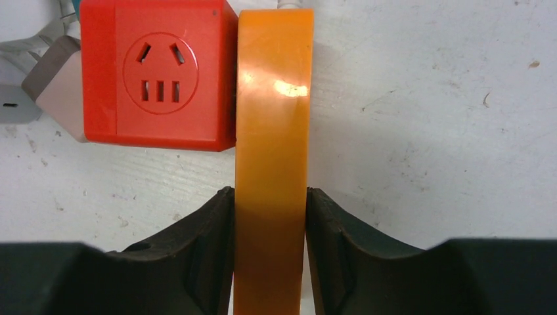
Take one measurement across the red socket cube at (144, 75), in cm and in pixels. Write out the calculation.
True size ≈ 6.1 cm
Edges: (83, 75), (235, 75)
Apparent size = 235 - 83 = 152 px
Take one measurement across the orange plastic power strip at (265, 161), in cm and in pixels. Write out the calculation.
True size ≈ 2.9 cm
Edges: (236, 161), (306, 162)
Apparent size = sqrt((306 - 236)^2 + (162 - 161)^2) = 70 px
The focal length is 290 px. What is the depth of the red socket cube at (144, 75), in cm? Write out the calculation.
Distance = focal length * true size / apparent size = 290 * 6.1 / 152 = 11.6 cm
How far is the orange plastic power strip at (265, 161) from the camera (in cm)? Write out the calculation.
Distance = focal length * true size / apparent size = 290 * 2.9 / 70 = 12.0 cm
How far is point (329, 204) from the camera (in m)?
0.113
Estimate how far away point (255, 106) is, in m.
0.115
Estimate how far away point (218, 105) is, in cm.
11.1
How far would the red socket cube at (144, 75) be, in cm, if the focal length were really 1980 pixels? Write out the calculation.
Distance = focal length * true size / apparent size = 1980 * 6.1 / 152 = 79.5 cm
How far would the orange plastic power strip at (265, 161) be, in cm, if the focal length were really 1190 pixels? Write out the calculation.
Distance = focal length * true size / apparent size = 1190 * 2.9 / 70 = 49.3 cm
